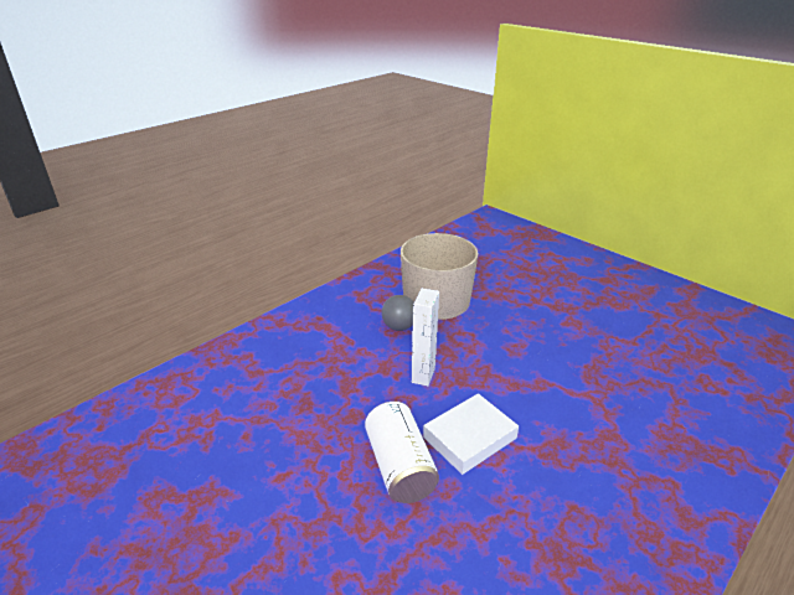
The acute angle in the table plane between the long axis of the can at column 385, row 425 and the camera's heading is 17°.
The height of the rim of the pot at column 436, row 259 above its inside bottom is 100 millimeters.
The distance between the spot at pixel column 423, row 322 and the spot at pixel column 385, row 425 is 166 millimeters.
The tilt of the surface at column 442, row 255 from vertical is 4°.
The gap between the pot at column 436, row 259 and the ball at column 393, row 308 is 16 millimeters.
